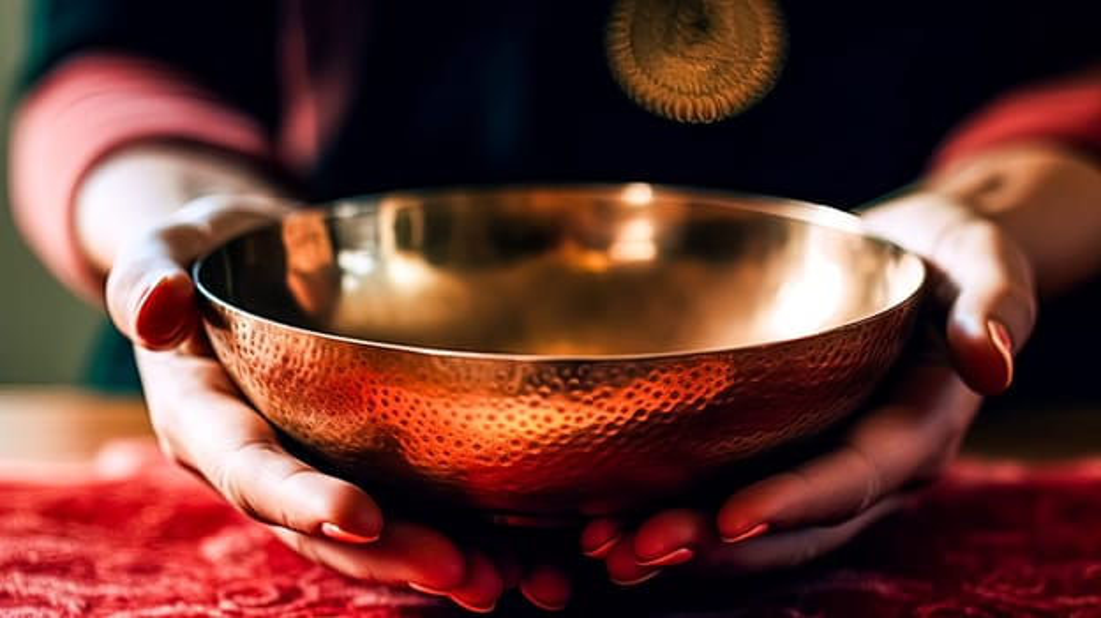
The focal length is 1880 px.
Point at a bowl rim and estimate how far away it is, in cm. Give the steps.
Location: (602, 188)
Endpoints: (194, 278), (920, 256)
Apparent size = sqrt((920 - 194)^2 + (278 - 256)^2) = 726 px
Actual size: about 22.7 cm
Distance from the camera = focal length * actual size / apparent size = 1880 * 22.7 / 726 = 58.8 cm
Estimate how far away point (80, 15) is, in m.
0.773
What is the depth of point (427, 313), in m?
0.602
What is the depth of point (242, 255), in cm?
54.5
